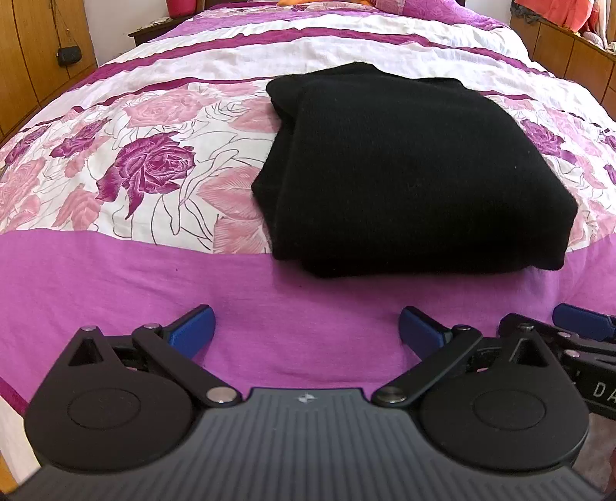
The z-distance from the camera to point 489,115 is 15 centimetres.
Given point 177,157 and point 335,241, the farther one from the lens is point 177,157.
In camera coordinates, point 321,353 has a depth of 13 centimetres.
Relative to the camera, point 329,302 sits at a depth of 15 centimetres.
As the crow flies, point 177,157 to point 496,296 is 25 centimetres.
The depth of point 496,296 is 15 centimetres.
